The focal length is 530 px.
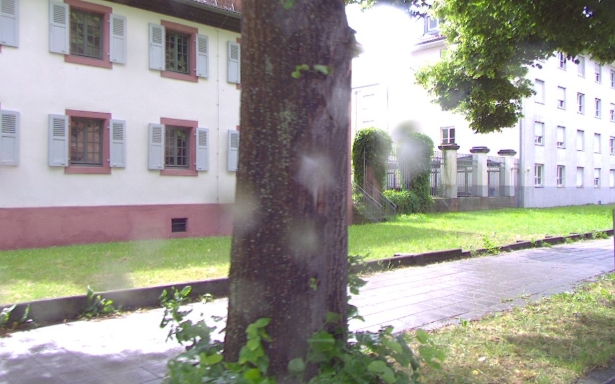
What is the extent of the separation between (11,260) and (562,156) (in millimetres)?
38124

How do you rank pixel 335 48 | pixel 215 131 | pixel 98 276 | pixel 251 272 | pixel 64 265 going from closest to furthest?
pixel 335 48 < pixel 98 276 < pixel 251 272 < pixel 64 265 < pixel 215 131

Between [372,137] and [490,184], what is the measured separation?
11234 millimetres

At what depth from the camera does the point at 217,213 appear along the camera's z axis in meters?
17.8

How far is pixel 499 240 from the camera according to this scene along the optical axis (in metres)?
14.8

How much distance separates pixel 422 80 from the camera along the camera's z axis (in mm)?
15390

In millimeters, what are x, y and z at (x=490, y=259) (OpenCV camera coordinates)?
(3530, 1277, 10916)

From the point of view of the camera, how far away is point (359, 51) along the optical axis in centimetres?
297

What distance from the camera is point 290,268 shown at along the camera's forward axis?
29.6ft

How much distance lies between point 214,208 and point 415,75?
755cm

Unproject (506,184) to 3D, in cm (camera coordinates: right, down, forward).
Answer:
(1201, -42, 3408)

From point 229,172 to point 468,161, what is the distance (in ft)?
67.4

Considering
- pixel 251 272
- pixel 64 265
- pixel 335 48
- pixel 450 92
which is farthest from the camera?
pixel 450 92

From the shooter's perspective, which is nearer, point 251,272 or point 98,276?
point 98,276

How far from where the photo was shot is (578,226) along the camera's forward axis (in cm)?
1952

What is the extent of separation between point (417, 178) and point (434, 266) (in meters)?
17.0

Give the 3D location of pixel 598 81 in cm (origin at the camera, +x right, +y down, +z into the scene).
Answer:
(2268, -836, 4477)

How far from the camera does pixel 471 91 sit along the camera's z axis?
49.4ft

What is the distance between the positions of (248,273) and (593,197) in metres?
42.2

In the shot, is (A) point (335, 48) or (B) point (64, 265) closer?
(A) point (335, 48)

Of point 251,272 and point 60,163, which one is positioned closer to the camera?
point 251,272

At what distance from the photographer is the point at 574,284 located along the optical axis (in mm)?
8560

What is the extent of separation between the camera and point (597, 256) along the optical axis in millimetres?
11907
